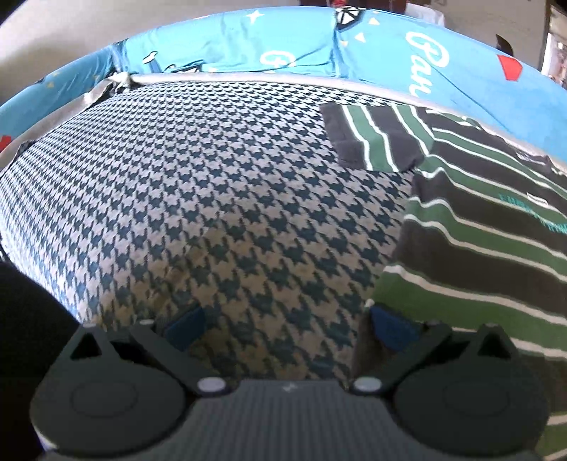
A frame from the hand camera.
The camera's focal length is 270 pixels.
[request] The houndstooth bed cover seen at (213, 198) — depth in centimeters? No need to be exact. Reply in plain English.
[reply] Close to 23 centimetres.
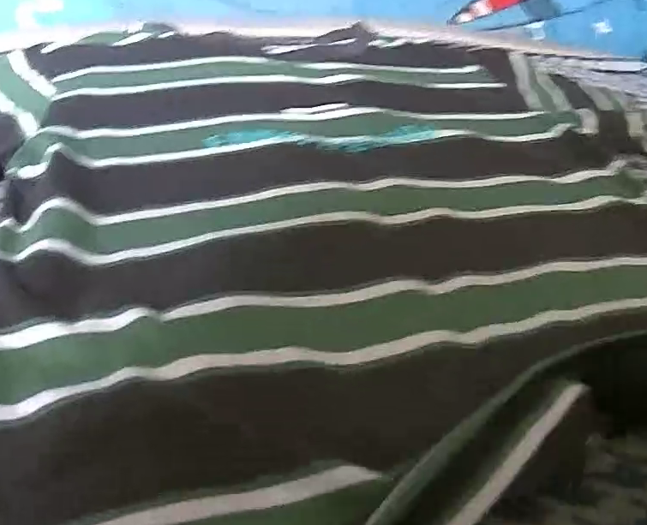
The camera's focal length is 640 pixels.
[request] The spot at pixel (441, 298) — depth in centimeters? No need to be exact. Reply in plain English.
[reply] Close to 26 centimetres.
